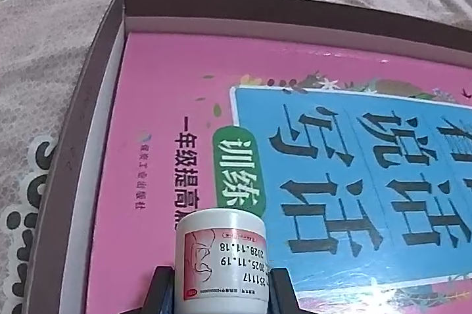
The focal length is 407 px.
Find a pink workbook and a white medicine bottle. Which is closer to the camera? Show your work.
Pink workbook: pixel (364, 185), depth: about 17.3 cm
White medicine bottle: pixel (221, 273), depth: about 10.3 cm
Compare the depths: 10.3 < 17.3
Answer: white medicine bottle
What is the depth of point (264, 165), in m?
0.17
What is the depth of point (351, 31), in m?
0.24
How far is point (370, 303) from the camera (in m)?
0.14
